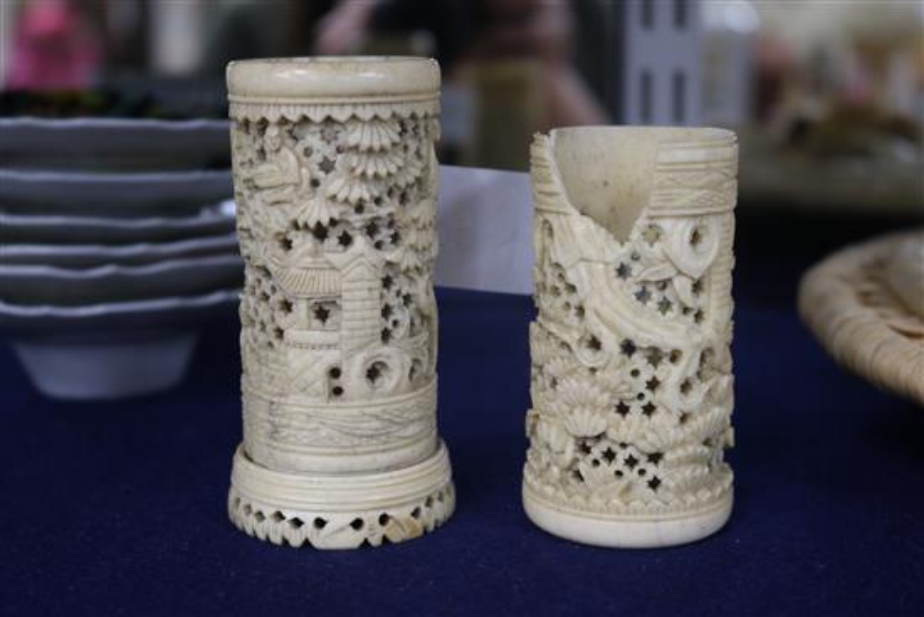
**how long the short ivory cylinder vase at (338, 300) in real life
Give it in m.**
0.111 metres

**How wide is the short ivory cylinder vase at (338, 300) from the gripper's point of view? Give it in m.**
0.044 metres

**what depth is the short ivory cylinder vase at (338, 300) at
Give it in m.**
0.480 metres

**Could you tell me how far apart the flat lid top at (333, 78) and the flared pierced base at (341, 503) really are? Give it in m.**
0.097 metres

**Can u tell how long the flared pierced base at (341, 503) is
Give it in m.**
0.052 metres

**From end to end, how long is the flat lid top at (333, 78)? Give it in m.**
0.047 metres

